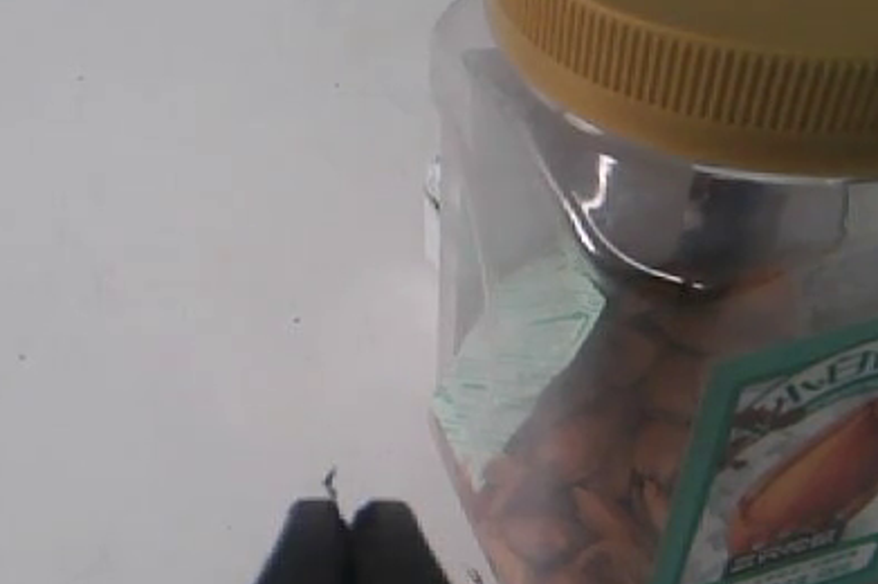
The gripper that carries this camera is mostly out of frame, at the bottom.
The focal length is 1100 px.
In the photo, the jar seen at (746, 75) is found to the right of the gripper.
The up/down move of the end effector in its own frame that lines it up with the jar seen at (746, 75) is 0.048 meters up.
